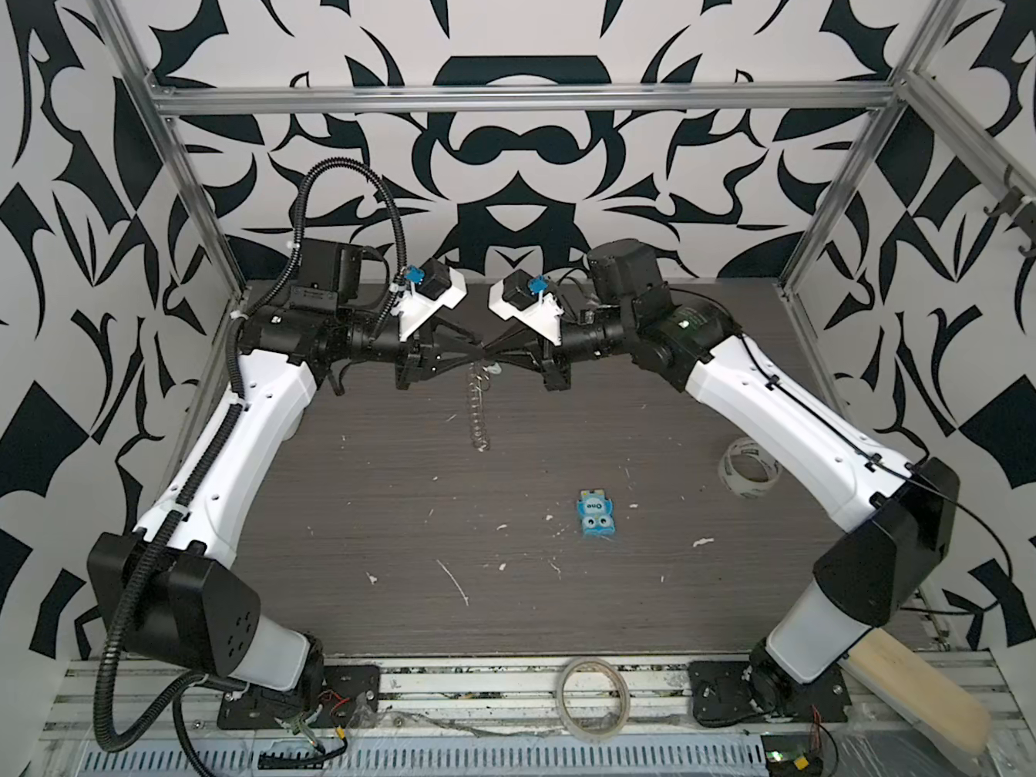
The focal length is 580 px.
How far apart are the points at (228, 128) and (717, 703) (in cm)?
113.5
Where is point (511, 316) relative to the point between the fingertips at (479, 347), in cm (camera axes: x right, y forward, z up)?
3.5, -8.0, 3.3
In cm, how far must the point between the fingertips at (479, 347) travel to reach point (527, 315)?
10.3
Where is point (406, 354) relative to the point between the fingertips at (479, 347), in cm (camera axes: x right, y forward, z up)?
-7.5, -8.6, -0.7
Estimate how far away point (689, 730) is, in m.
0.735
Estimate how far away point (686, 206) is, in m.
1.142
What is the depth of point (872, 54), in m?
0.916
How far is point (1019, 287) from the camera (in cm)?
74.1
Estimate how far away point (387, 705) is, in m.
0.753
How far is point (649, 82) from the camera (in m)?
0.946
